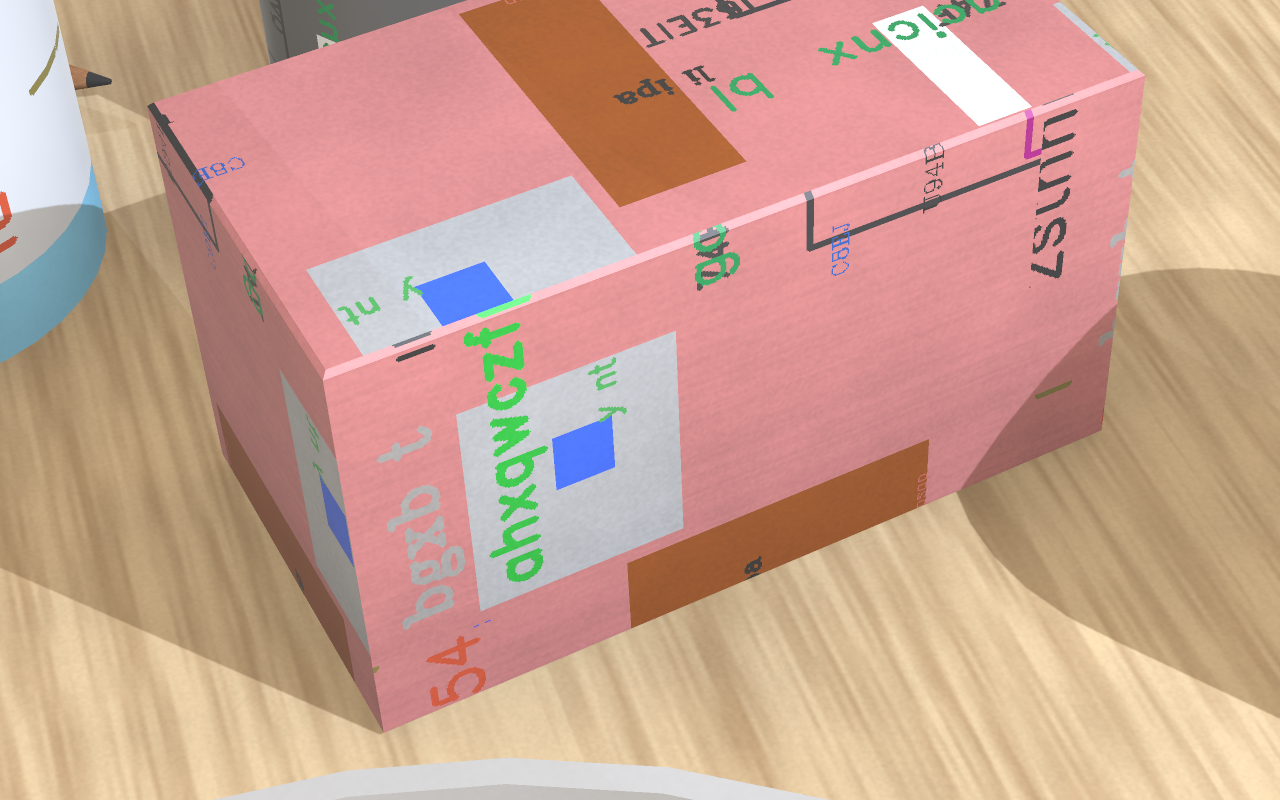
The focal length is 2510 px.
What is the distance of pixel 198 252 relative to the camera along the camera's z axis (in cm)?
35.1

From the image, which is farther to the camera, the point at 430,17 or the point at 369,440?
the point at 430,17

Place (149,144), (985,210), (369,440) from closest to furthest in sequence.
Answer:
(369,440) < (985,210) < (149,144)

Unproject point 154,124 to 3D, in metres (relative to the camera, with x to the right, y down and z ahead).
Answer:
(-0.067, -0.038, 0.347)

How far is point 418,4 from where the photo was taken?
39.7 cm

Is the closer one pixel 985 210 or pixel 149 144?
pixel 985 210

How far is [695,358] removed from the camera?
0.335 metres

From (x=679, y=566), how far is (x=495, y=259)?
0.064 meters

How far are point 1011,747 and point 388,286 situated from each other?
10.8cm

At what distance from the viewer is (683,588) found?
36.5 centimetres

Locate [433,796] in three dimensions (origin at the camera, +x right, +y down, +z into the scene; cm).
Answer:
(-1.9, 3.6, 22.8)

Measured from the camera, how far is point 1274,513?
1.238 ft

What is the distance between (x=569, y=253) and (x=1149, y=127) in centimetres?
16.3

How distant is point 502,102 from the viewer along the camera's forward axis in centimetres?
34.3

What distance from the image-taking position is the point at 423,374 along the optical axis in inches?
12.32

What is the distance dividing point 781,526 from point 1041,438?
46 millimetres

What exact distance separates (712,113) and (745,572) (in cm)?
7.1

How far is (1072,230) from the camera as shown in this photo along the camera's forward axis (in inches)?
14.04

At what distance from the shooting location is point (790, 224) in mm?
328

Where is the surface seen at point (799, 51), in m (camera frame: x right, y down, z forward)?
(0.022, -0.048, 0.349)

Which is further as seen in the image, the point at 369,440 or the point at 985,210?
the point at 985,210

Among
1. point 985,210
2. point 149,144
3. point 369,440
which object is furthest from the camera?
point 149,144

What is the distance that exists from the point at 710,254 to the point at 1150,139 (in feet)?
0.481
